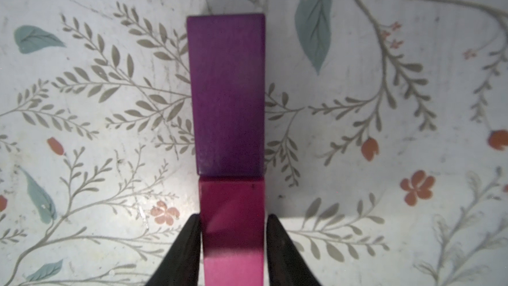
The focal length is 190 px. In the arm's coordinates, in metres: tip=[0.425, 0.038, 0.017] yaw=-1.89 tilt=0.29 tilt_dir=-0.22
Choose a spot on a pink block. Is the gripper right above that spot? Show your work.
Pink block: pixel (233, 200)
Going straight down, the gripper lands at: (236, 226)
Offset right in the picture ≈ -0.001 m
Offset up in the picture ≈ 0.019 m
Picture right, in the arm's axes = (cos(yaw), sin(yaw)) = (cos(-1.89), sin(-1.89)) = (-0.314, -0.949)
Picture up, in the arm's axes = (-sin(yaw), cos(yaw)) = (0.949, -0.314)
Move = offset right × picture right + offset up × picture up = -0.001 × (-0.314, -0.949) + 0.019 × (0.949, -0.314) = (0.018, -0.005) m
Goal = tip + move = (0.425, 0.038) + (0.018, -0.005) = (0.443, 0.033) m
Length of the move = √(0.018² + (-0.005)²) = 0.019 m
Lined up (within 0.02 m)? 0.019 < 0.02, so yes
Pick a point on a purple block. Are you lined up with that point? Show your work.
Purple block: pixel (227, 96)
Going straight down, the gripper lands at: (236, 226)
Offset right in the picture ≈ -0.004 m
Offset up in the picture ≈ 0.060 m
Picture right, in the arm's axes = (cos(yaw), sin(yaw)) = (cos(-1.89), sin(-1.89)) = (-0.314, -0.949)
Picture up, in the arm's axes = (-sin(yaw), cos(yaw)) = (0.949, -0.314)
Move = offset right × picture right + offset up × picture up = -0.004 × (-0.314, -0.949) + 0.060 × (0.949, -0.314) = (0.058, -0.015) m
Goal = tip + move = (0.425, 0.038) + (0.058, -0.015) = (0.483, 0.023) m
Length of the move = √(0.058² + (-0.015)²) = 0.060 m
Lined up (within 0.02 m)? 0.060 ≥ 0.02, so no
